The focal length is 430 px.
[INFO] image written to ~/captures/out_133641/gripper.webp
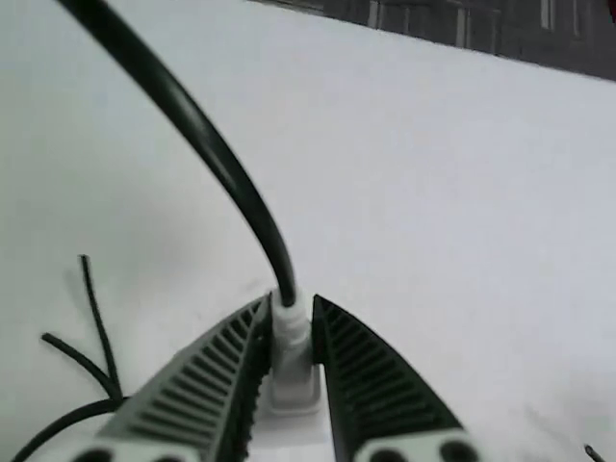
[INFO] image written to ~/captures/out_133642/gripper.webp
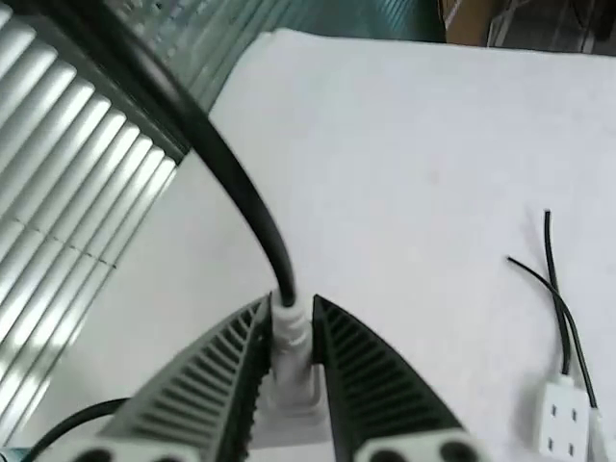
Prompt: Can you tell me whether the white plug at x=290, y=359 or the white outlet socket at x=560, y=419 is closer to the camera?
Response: white plug

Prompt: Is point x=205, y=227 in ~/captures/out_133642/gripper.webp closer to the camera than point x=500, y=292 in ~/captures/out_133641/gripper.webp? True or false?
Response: False

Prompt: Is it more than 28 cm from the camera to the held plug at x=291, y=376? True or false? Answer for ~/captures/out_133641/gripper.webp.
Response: False

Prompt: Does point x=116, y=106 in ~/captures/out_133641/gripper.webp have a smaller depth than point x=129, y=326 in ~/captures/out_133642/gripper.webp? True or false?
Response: True

